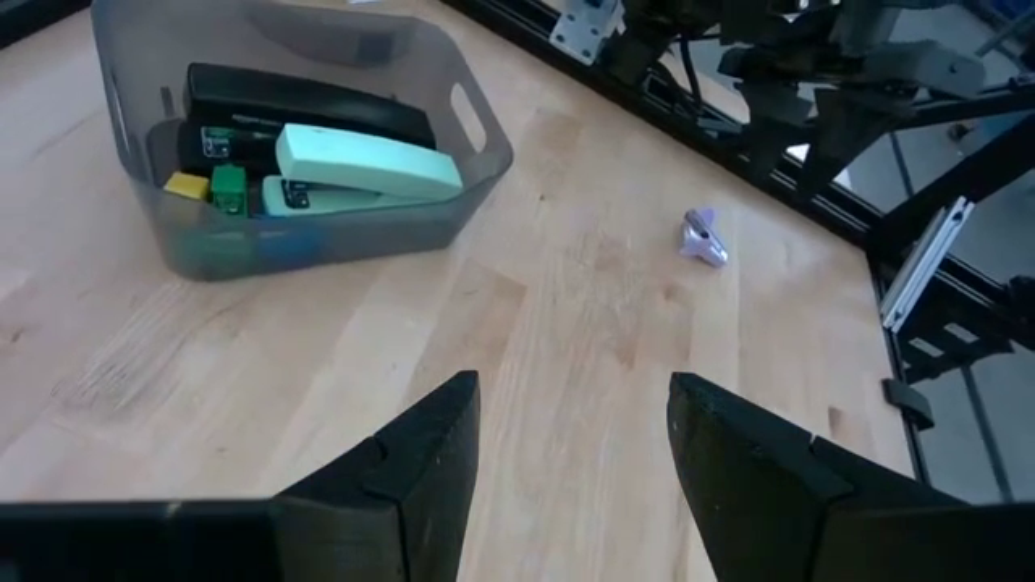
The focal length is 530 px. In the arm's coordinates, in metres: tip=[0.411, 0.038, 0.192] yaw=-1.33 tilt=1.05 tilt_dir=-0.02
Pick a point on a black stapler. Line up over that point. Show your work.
Black stapler: at (299, 101)
Spot straight below the gripper: (381, 559)
Gap right in the image: about -0.097 m
Gap up in the image: about 0.221 m
Image right, in the arm's axes = (cos(yaw), sin(yaw)) = (cos(-1.33), sin(-1.33)) = (0.238, -0.971)
Image up, in the arm's axes = (-sin(yaw), cos(yaw)) = (0.971, 0.238)
Move = gap right * image right + gap up * image up = -0.097 * (0.238, -0.971) + 0.221 * (0.971, 0.238) = (0.192, 0.147) m
Target = tip + move = (0.411, 0.038) + (0.192, 0.147) = (0.603, 0.185) m
Length of the move = sqrt(0.192^2 + 0.147^2) = 0.242 m
Lined up already (within 0.02 m)? 0.242 >= 0.02, so no
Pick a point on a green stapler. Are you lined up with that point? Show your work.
Green stapler: at (364, 162)
Spot straight below the gripper: (381, 559)
Gap right in the image: about -0.055 m
Gap up in the image: about 0.193 m
Image right, in the arm's axes = (cos(yaw), sin(yaw)) = (cos(-1.33), sin(-1.33)) = (0.238, -0.971)
Image up, in the arm's axes = (-sin(yaw), cos(yaw)) = (0.971, 0.238)
Move = gap right * image right + gap up * image up = -0.055 * (0.238, -0.971) + 0.193 * (0.971, 0.238) = (0.174, 0.099) m
Target = tip + move = (0.411, 0.038) + (0.174, 0.099) = (0.585, 0.137) m
Length of the move = sqrt(0.174^2 + 0.099^2) = 0.200 m
Lined up (within 0.02 m)? 0.200 >= 0.02, so no
